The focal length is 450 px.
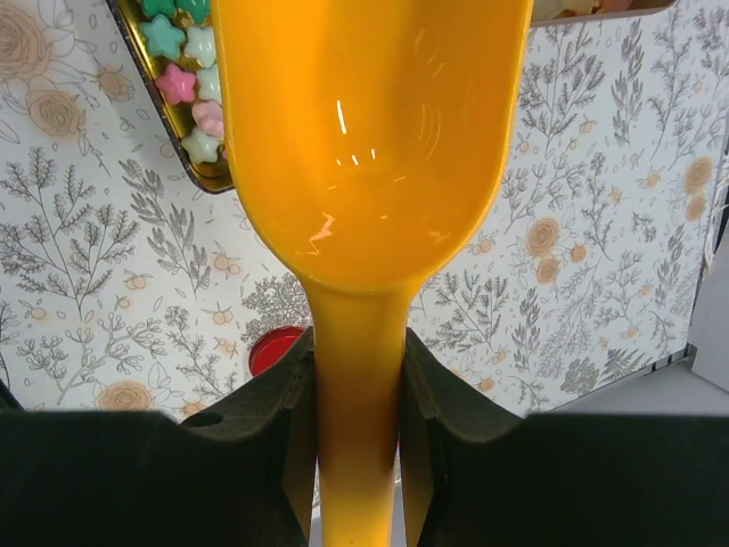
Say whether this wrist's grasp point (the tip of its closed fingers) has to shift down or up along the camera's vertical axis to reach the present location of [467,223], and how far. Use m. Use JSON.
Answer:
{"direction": "up", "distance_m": 0.031}

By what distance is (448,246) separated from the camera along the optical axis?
0.321 ft

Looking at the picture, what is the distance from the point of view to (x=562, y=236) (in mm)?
449

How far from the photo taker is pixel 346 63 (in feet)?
0.295

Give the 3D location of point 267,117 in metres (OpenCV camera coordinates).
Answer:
(-0.020, -0.033, 0.092)

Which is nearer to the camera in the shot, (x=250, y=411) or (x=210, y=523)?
(x=210, y=523)

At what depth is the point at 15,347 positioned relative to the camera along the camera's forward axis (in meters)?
0.316

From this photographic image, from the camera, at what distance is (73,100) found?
10.64 inches

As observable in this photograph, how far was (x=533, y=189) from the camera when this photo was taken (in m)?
0.414

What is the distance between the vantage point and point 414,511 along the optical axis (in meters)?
0.089

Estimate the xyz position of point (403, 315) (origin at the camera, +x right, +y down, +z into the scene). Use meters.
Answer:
(0.009, 0.009, 0.106)

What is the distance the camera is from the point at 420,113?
9.3 cm

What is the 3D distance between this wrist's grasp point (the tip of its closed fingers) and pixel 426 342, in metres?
0.305

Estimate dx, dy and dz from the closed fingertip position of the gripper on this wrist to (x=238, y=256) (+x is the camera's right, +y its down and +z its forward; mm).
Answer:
(-96, -36, 196)

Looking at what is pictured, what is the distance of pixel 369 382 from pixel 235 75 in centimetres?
7.4

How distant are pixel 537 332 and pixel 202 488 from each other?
19.58 inches

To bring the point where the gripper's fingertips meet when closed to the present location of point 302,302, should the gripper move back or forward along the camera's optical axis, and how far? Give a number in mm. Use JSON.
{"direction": "forward", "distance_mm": 231}

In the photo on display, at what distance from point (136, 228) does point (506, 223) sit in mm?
313

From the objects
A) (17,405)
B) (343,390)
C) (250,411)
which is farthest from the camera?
(17,405)

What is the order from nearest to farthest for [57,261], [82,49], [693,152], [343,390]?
[343,390]
[82,49]
[57,261]
[693,152]

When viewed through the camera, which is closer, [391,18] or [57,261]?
[391,18]

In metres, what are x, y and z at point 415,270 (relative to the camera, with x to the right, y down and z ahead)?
(0.011, -0.002, 0.099)

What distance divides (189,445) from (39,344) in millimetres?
360

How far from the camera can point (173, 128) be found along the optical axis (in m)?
0.284

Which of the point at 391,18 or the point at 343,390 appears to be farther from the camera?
the point at 343,390

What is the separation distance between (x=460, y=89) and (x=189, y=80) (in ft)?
0.777
